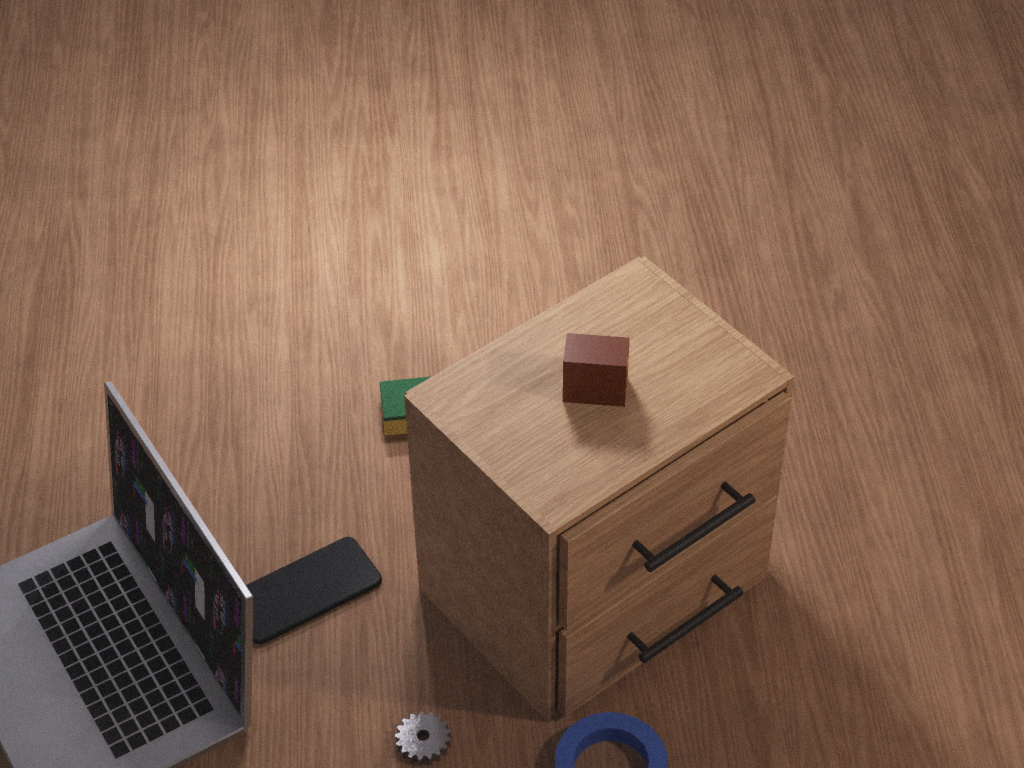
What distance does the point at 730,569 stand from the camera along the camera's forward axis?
205.1cm

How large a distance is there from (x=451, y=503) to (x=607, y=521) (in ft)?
0.637

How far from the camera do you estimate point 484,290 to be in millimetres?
2449

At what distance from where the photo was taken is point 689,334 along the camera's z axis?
6.411ft

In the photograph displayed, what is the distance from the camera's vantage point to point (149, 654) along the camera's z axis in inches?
81.06

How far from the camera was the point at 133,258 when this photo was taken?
2.497 metres

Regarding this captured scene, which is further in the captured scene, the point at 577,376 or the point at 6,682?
the point at 6,682

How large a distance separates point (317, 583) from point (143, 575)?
19.3 centimetres

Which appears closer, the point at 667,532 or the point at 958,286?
the point at 667,532

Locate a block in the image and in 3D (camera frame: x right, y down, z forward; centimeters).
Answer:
[595,369], at (8.0, -1.4, 185.4)

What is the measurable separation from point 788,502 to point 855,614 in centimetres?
16.8

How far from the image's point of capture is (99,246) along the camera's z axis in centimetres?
251.3

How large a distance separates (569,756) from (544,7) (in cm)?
129.6

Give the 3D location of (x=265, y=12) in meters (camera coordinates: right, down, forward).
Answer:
(-0.364, -0.549, 2.854)

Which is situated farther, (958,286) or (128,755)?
(958,286)

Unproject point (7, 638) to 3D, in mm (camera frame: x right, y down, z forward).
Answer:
(-543, 274, 2076)

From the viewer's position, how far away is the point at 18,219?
8.367 feet

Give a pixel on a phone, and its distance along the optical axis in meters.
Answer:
(310, 588), 2.122 meters

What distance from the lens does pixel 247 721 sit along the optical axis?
199.2 cm
